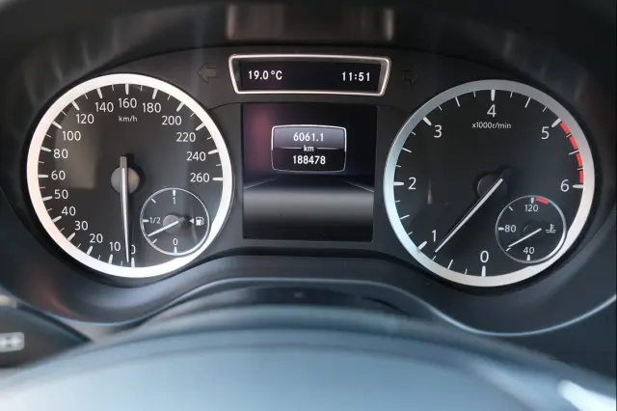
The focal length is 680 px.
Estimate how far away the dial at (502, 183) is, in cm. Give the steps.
Edge pixels: (383, 183), (595, 183)
Actual span ≈ 11.8 cm
Span in the image = 595 - 383 = 212 px
Depth = focal length × actual span / span in the image = 680 × 11.8 / 212 = 37.8 cm
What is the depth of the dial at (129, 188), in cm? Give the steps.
Edge pixels: (26, 176), (232, 176)
Actual span ≈ 11.6 cm
Span in the image = 232 - 26 = 206 px
Depth = focal length × actual span / span in the image = 680 × 11.6 / 206 = 38.3 cm
